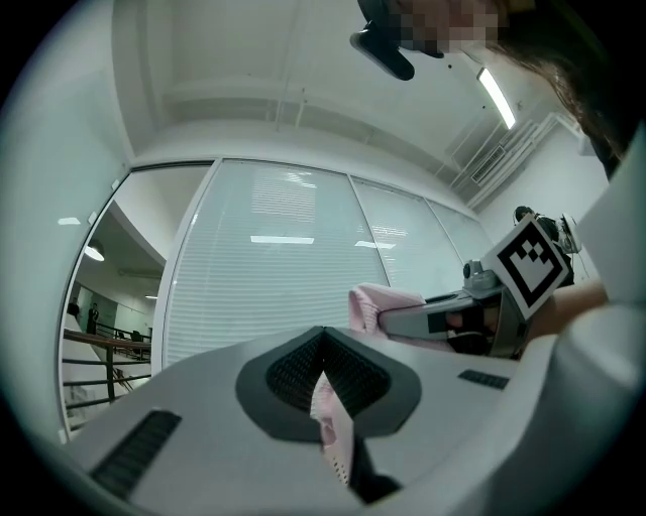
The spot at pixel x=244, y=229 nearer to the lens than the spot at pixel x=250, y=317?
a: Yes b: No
b: No
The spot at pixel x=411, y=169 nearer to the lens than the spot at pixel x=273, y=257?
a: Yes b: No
b: No
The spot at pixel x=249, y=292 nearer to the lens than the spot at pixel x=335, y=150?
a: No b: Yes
b: Yes
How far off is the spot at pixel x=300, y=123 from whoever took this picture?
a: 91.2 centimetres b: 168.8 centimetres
b: 168.8 centimetres
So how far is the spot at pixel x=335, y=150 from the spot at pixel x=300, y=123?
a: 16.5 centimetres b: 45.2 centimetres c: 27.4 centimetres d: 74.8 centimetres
d: 74.8 centimetres
